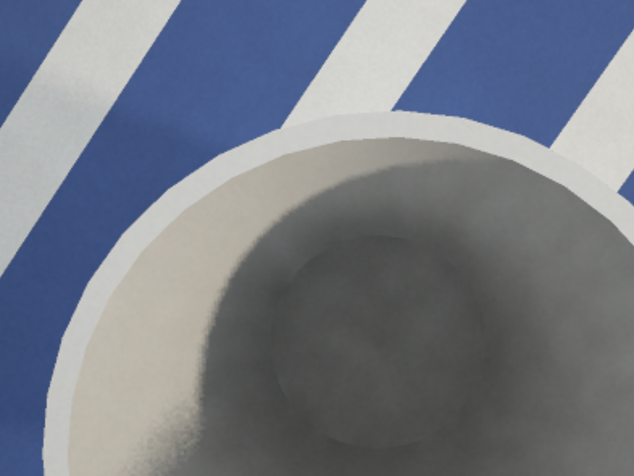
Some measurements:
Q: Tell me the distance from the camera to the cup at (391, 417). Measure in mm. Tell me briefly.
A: 189 millimeters from the camera.
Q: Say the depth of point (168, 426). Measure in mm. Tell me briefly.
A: Around 125 millimeters.
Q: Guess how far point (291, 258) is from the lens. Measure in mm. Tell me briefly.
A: Estimated at 170 millimeters.
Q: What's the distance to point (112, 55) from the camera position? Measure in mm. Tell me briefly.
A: Point (112, 55) sits about 196 millimeters away.
